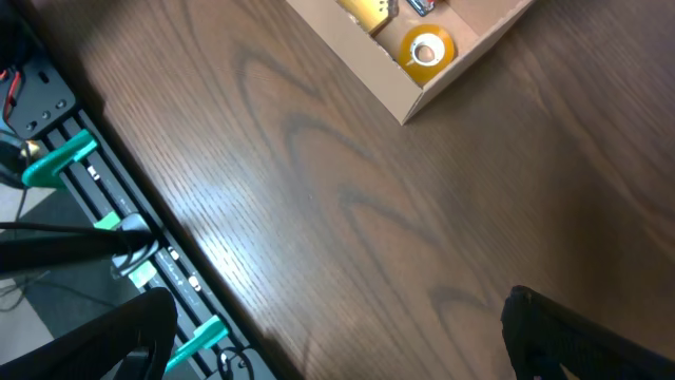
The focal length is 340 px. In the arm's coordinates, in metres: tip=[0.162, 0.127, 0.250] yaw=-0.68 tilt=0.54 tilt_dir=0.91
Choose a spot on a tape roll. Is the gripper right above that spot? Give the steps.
Tape roll: at (426, 52)
Where the gripper would land: (338, 249)
Offset right in the image ≈ 0.093 m
Offset up in the image ≈ 0.206 m
Image right, in the arm's axes = (cos(yaw), sin(yaw)) = (cos(-0.68), sin(-0.68)) = (0.778, -0.629)
Image up, in the arm's axes = (-sin(yaw), cos(yaw)) = (0.629, 0.778)
Move = offset right · image right + offset up · image up = 0.093 · (0.778, -0.629) + 0.206 · (0.629, 0.778) = (0.202, 0.102) m
Target = tip + move = (0.162, 0.127) + (0.202, 0.102) = (0.364, 0.229) m
Distance to move = √(0.202² + 0.102²) = 0.226 m
Lined up (within 0.02 m)? 0.226 ≥ 0.02, so no
